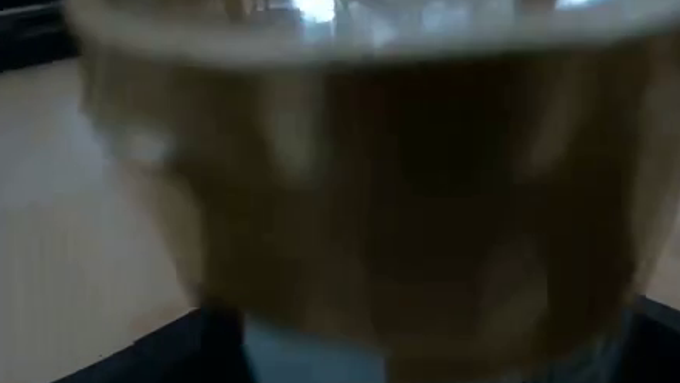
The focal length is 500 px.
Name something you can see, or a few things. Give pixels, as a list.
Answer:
- jar (421,186)

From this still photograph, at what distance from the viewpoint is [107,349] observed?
0.510 ft

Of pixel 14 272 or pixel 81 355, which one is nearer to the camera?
pixel 81 355

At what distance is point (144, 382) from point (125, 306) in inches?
4.55

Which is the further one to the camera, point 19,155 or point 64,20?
point 64,20

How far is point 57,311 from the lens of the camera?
0.561ft

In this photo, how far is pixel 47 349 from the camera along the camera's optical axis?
0.518 feet

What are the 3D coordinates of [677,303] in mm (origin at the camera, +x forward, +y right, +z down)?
(143, 103, 34)

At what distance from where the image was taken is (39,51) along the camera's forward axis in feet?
1.219

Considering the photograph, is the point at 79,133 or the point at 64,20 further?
the point at 64,20

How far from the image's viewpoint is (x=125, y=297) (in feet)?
0.567

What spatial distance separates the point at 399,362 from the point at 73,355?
124 millimetres

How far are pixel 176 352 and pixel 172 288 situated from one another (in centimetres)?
10.8

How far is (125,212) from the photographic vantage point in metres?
0.214

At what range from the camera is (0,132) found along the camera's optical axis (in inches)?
11.46

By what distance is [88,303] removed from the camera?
0.173 m

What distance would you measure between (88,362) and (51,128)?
17.9 cm

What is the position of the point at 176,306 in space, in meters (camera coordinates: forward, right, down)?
(0.167, -0.053, 0.038)
